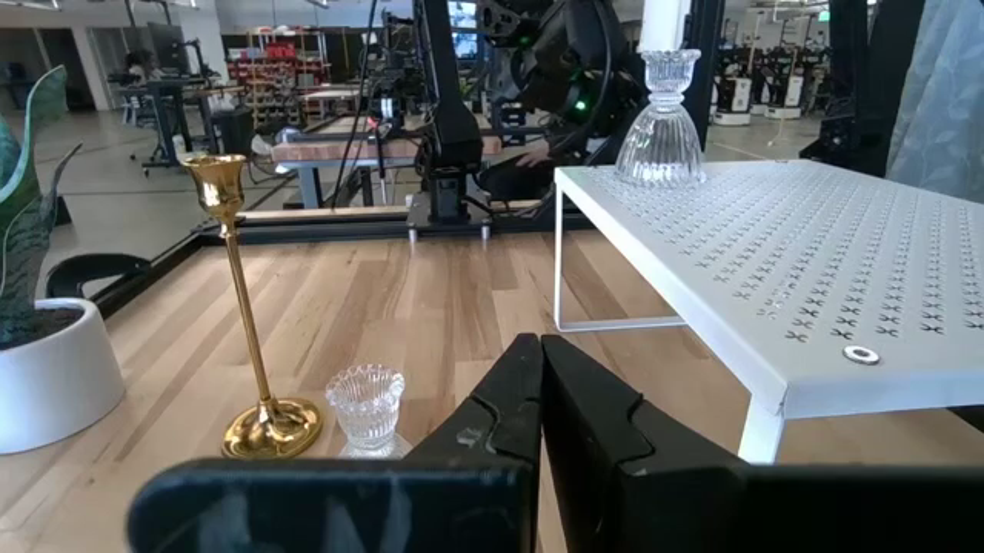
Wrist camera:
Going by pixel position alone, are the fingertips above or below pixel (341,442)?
Above.

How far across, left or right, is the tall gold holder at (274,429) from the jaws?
16.3 cm to the left.

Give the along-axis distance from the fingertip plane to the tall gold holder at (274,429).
18.9 cm.

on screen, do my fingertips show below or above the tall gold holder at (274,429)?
Above.

